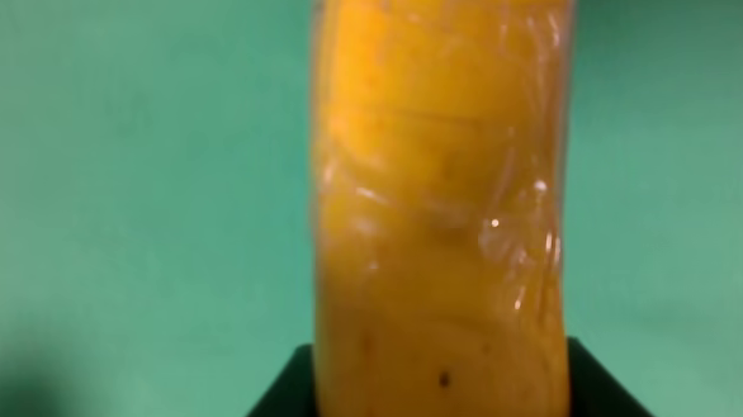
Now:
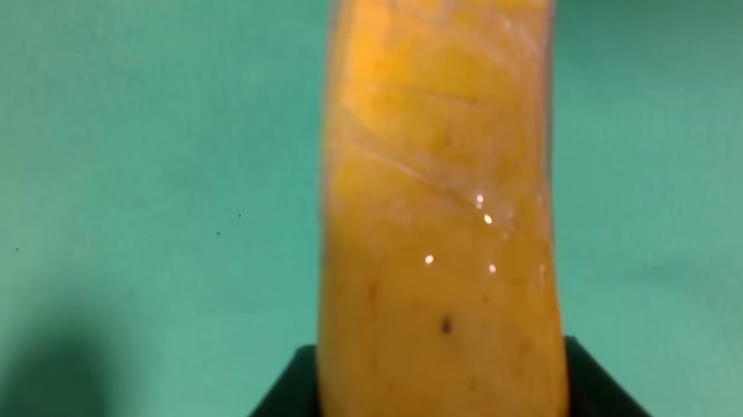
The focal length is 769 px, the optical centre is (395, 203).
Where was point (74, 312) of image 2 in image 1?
[30, 354]
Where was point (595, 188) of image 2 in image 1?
[587, 229]
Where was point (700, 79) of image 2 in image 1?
[696, 119]
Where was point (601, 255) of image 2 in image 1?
[592, 299]
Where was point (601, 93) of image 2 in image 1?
[595, 131]
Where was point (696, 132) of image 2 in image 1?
[691, 174]
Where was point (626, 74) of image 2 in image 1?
[621, 112]
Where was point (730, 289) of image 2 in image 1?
[724, 336]
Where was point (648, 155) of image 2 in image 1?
[642, 196]
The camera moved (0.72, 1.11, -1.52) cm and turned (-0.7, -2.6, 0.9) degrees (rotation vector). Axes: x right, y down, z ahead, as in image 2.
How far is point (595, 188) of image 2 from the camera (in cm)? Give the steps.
Same point in image 1: (587, 229)
Lens distortion: small
Corrected for the turn = (587, 229) rotated by (0.7, 2.6, -0.9) degrees = (625, 217)
Shift in x = 625 − 595 = 30 px
Pixels from centre = 625 − 395 = 230 px
Depth = (focal length × move right − pixels from centre × move ahead) / shift = (769 × 0.72 − 230 × (-1.52)) / 30 = (553.68 − (-349.6)) / 30 = 903.28 / 30 = 30.1 cm
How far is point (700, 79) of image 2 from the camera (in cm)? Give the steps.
Same point in image 1: (696, 119)
Lens distortion: small
Corrected for the turn = (696, 119) rotated by (0.7, 2.6, -0.9) degrees = (736, 103)
Shift in x = 736 − 700 = 36 px
Pixels from centre = 736 − 395 = 341 px
Depth = (focal length × move right − pixels from centre × move ahead) / shift = (769 × 0.72 − 341 × (-1.52)) / 36 = (553.68 − (-518.32)) / 36 = 1072 / 36 = 29.8 cm
